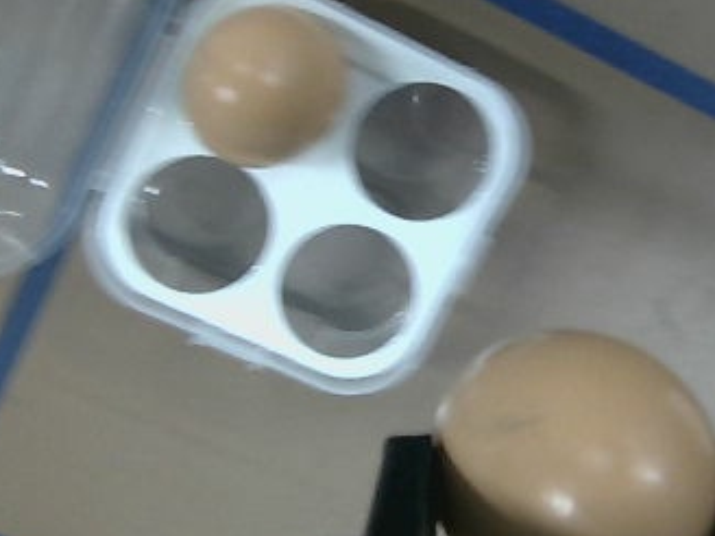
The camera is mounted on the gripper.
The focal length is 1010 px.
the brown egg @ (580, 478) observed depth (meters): 0.137
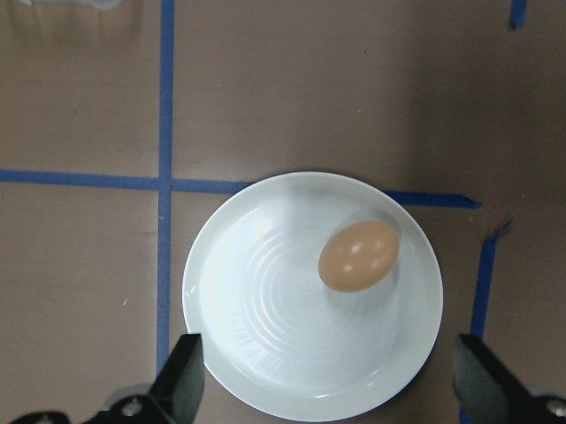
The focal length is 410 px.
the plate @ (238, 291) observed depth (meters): 0.303
